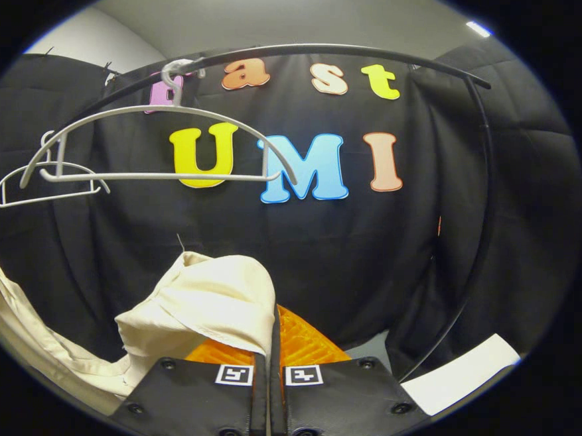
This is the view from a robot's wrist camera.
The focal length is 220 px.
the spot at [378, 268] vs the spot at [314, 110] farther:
spot at [378, 268]
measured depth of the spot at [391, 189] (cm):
94.6
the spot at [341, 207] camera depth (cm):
93.0
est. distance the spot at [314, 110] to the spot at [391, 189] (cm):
55.6
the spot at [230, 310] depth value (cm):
10.2
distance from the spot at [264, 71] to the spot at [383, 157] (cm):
76.4
